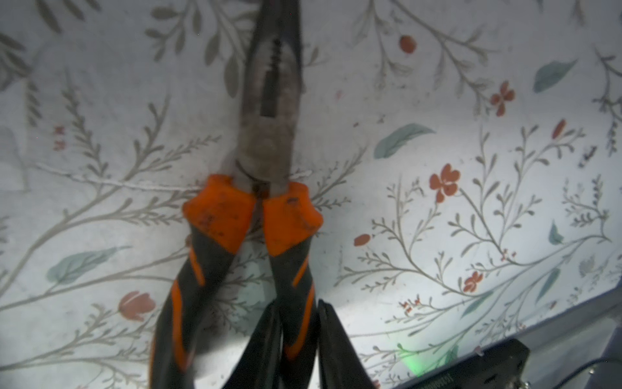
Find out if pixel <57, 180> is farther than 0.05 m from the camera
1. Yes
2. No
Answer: 1.
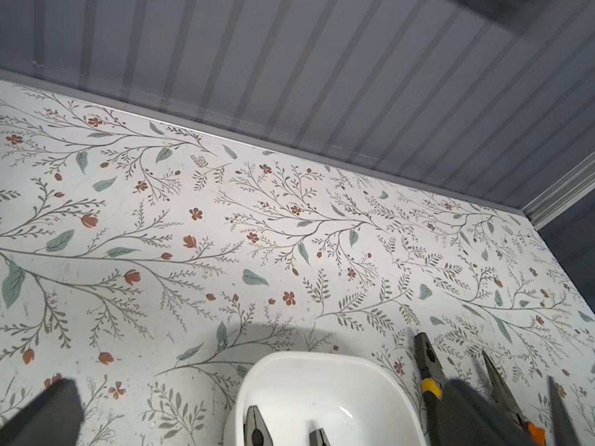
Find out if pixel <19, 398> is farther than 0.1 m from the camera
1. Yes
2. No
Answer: 1.
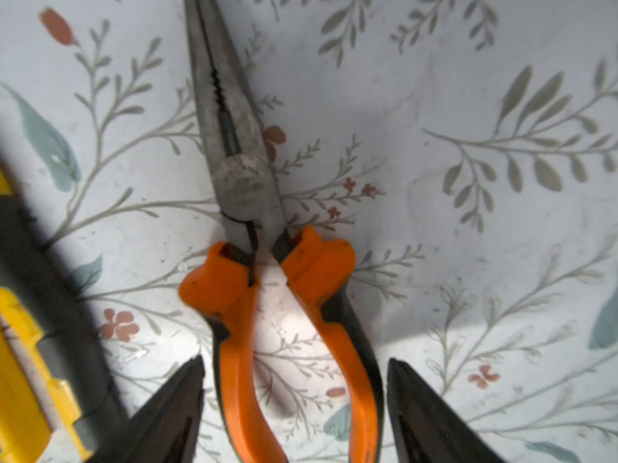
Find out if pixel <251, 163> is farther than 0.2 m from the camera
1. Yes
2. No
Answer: 2.
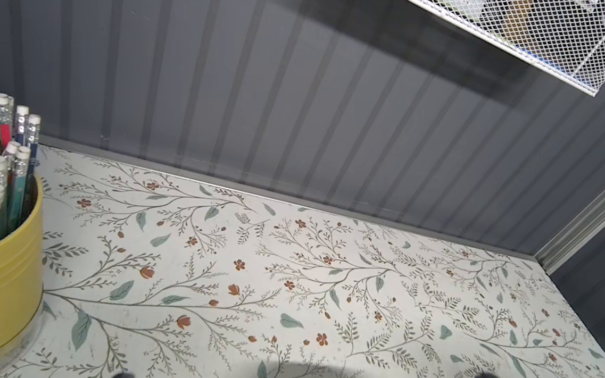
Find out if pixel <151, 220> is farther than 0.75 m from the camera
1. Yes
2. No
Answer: 2.
